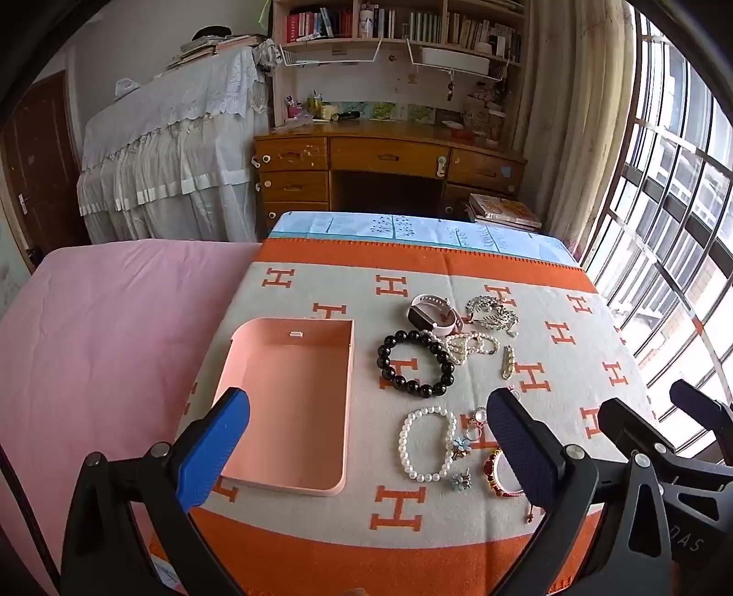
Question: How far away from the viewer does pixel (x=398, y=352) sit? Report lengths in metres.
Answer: 0.330 metres

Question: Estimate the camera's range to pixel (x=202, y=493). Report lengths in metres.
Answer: 0.061 metres

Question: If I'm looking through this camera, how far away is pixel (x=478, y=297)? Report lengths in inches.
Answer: 15.6 inches

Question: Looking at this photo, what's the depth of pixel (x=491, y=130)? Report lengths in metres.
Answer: 1.027 metres

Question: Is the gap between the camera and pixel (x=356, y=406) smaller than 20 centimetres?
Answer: No

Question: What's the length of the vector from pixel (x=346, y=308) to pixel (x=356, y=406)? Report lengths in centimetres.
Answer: 14.3 centimetres

